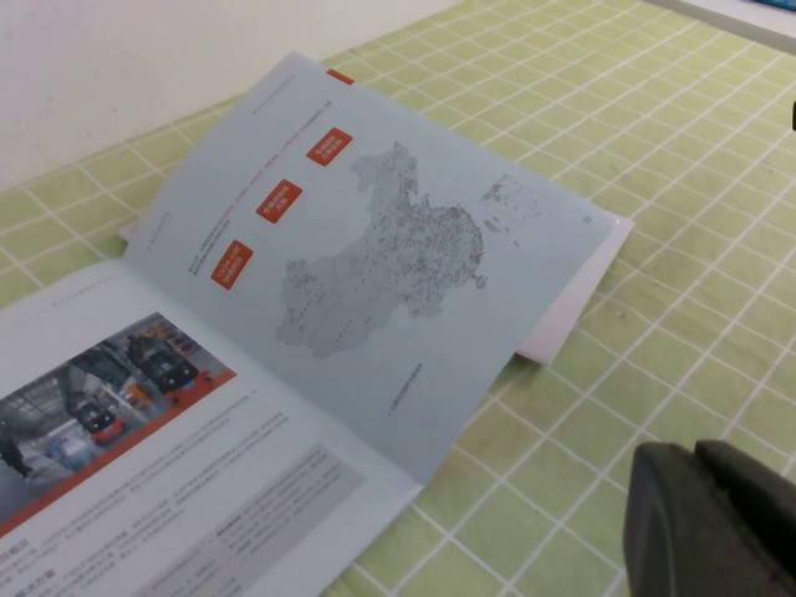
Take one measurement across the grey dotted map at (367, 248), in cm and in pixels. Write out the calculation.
Physical size ≈ 12.9 cm
Edges: (283, 285), (462, 208)
Size in pixels = √((462 - 283)² + (285 - 208)²) = 195 px
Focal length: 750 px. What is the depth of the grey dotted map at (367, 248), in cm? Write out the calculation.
Depth = focal length × physical size / size in pixels = 750 × 12.9 / 195 = 49.6 cm
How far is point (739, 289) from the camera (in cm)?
58.2
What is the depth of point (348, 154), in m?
0.526
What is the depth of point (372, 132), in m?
0.532
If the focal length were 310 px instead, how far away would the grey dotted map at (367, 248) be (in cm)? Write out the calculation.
Depth = focal length × physical size / size in pixels = 310 × 12.9 / 195 = 20.5 cm
